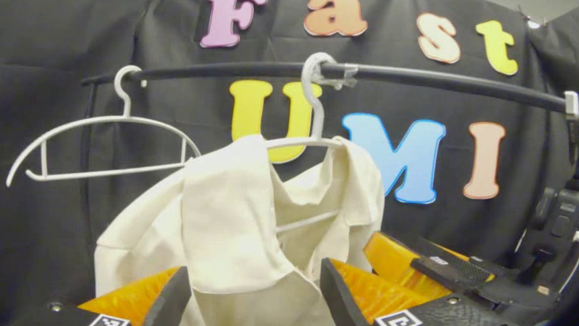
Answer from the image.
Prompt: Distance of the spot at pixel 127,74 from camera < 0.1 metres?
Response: no

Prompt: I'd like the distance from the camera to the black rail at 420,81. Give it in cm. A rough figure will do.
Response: 21

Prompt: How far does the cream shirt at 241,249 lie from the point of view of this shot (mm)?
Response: 182

